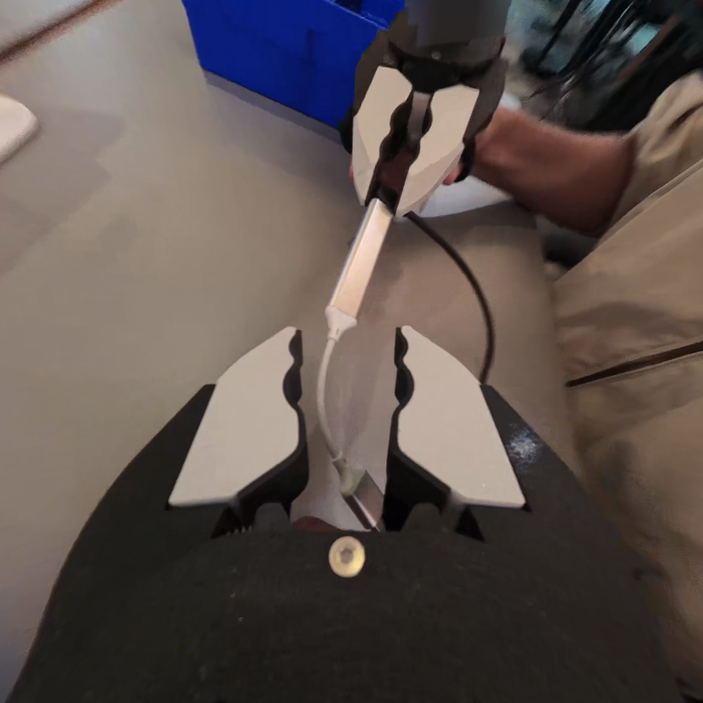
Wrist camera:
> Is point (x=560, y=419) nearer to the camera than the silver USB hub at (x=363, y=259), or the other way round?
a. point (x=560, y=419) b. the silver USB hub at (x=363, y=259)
b
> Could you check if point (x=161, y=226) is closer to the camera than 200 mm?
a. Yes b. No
b
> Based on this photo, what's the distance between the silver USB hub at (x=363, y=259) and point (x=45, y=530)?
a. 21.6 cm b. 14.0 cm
a
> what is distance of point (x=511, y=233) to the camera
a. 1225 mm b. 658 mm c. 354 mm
c
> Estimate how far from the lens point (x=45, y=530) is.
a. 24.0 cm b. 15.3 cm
b
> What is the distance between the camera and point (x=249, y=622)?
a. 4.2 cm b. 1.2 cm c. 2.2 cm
a
